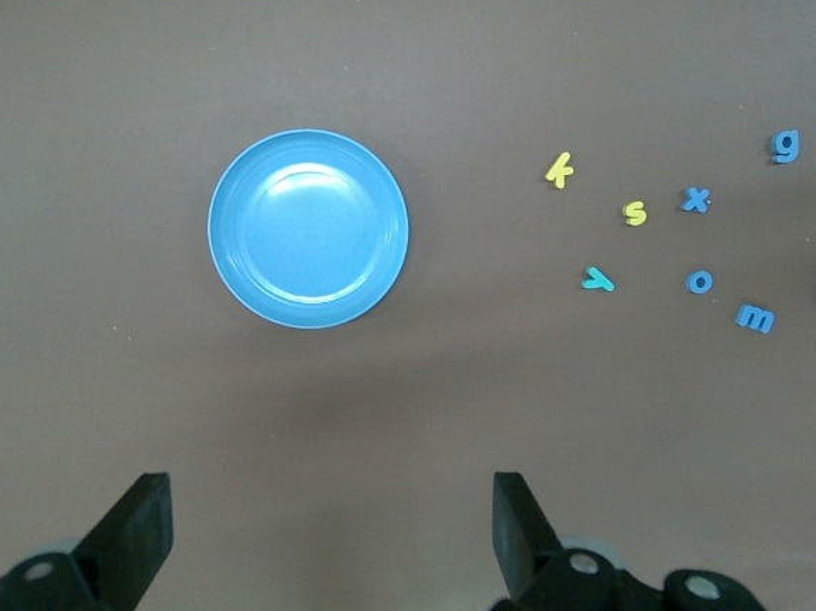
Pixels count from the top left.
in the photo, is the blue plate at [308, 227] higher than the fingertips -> yes
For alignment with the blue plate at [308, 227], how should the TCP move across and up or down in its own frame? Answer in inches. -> left by 2.0 inches, up by 3.1 inches
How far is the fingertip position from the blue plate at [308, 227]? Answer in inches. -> 16.3 inches
